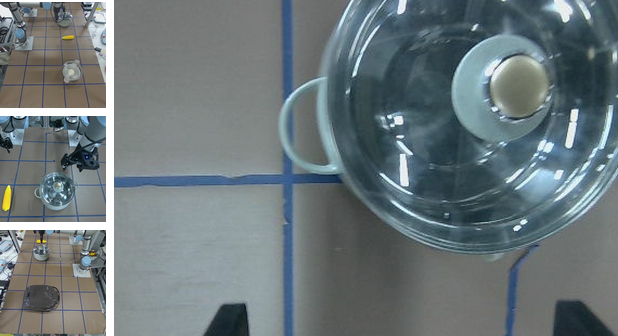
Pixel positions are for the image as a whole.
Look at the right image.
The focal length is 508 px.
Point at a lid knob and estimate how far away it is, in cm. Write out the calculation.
Position in the image: (520, 87)
Edge pixels: (497, 108), (540, 65)
Span in pixels = √((540 - 497)² + (108 - 65)²) = 61 px
Physical span ≈ 3.6 cm
Depth = focal length × physical span / span in pixels = 508 × 3.6 / 61 = 30.0 cm
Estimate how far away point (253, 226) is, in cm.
50.3
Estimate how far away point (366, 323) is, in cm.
53.4
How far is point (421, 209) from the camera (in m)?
0.409
